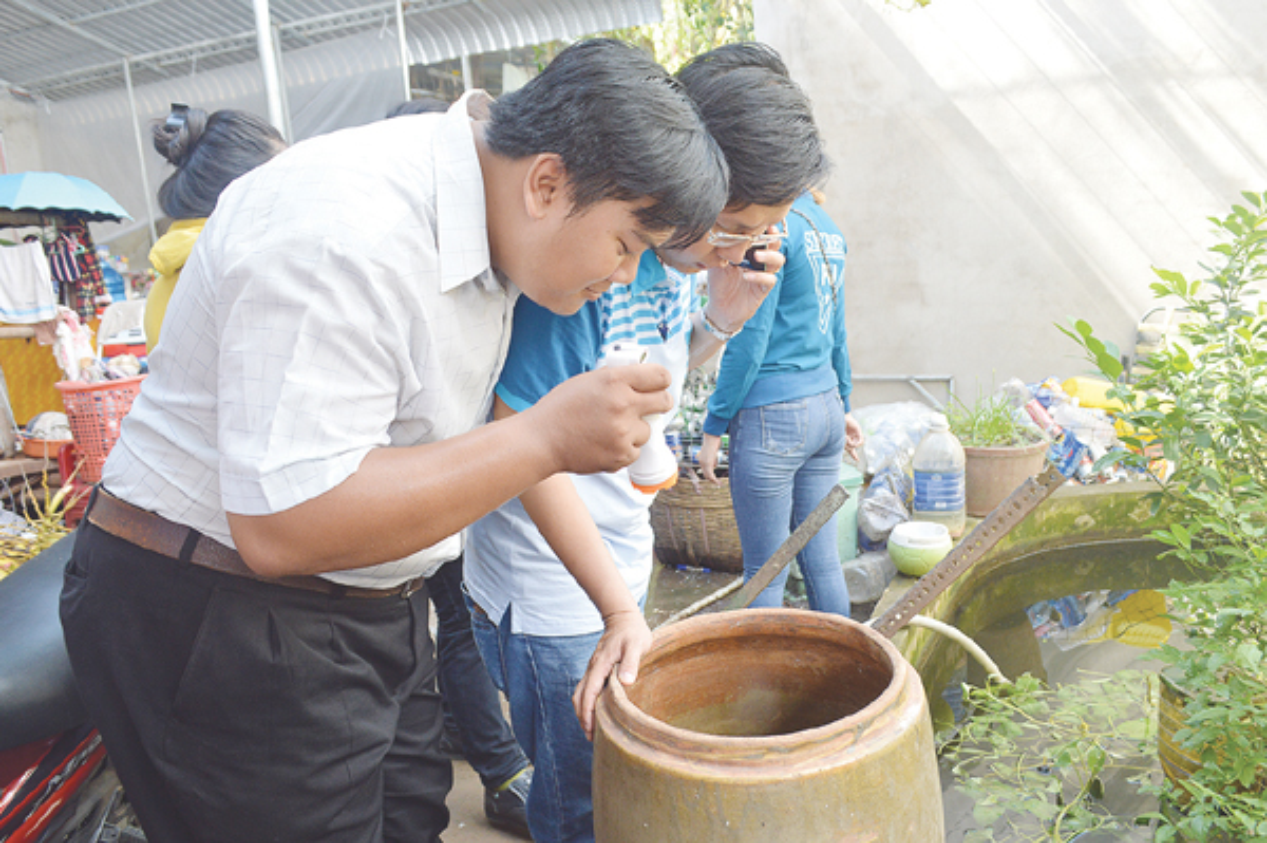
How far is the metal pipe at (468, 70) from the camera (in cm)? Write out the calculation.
Edge pixels: (464, 53), (468, 90)
Physical span ≈ 31.7 cm
Apparent span = √((468 - 464)² + (90 - 53)²) = 37 px
Focal length ≈ 840 px
Distance from the camera = focal length · physical span / apparent span = 840 · 31.7 / 37 = 719.7 cm
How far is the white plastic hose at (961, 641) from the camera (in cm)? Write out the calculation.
Edge pixels: (913, 616), (1010, 680)
Physical span ≈ 33.7 cm
Apparent span = √((1010 - 913)² + (680 - 616)²) = 116 px
Distance from the camera = focal length · physical span / apparent span = 840 · 33.7 / 116 = 244.0 cm
